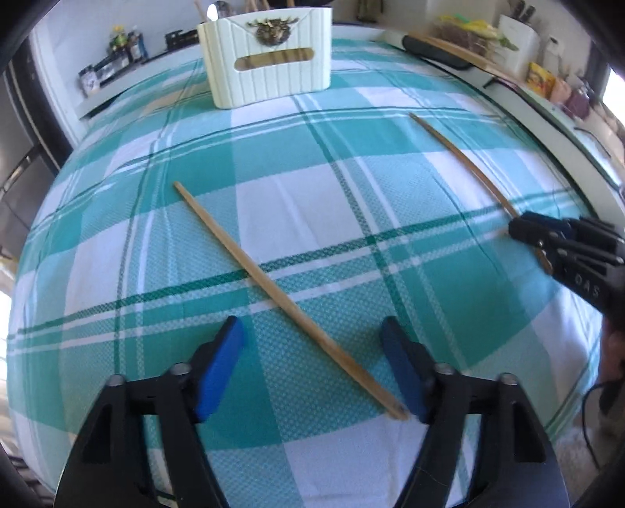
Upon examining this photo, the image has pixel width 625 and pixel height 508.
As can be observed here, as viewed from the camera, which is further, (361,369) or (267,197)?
(267,197)

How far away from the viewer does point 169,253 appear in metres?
0.15

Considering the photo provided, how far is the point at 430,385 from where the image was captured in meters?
0.06

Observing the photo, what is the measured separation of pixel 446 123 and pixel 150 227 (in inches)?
13.52

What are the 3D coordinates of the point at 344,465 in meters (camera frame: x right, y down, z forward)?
(0.016, 0.098, 0.083)

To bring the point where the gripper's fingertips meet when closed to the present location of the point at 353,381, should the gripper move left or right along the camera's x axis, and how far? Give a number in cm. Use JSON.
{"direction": "right", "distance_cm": 2.2}

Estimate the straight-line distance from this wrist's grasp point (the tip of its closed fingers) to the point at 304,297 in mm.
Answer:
14

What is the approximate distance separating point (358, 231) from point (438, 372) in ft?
0.33

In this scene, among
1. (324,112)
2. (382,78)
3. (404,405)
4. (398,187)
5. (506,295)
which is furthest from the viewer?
(382,78)

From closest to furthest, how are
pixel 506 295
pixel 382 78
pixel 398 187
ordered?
1. pixel 506 295
2. pixel 398 187
3. pixel 382 78

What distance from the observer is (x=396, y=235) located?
0.491 feet

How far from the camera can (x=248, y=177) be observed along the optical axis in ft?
0.59

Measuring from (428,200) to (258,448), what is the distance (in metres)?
0.20

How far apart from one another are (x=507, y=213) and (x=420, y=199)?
0.10 m

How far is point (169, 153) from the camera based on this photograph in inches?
8.23

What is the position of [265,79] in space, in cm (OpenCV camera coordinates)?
(-5.5, -22.0, 23.3)

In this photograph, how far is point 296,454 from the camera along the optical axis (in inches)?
3.46

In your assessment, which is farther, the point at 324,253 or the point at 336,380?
the point at 324,253

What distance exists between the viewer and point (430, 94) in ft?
0.95

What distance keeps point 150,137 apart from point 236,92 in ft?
0.42

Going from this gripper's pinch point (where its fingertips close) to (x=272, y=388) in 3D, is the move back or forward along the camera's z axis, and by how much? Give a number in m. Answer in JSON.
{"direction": "back", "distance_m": 0.024}

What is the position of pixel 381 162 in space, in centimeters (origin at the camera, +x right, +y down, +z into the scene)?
(6.0, -8.2, 18.8)

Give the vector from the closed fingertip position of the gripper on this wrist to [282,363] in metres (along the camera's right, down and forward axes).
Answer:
(-0.014, 0.018, -0.017)

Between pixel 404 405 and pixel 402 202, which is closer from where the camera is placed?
pixel 404 405

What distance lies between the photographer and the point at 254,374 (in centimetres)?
11.0

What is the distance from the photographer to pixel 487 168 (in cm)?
19.4
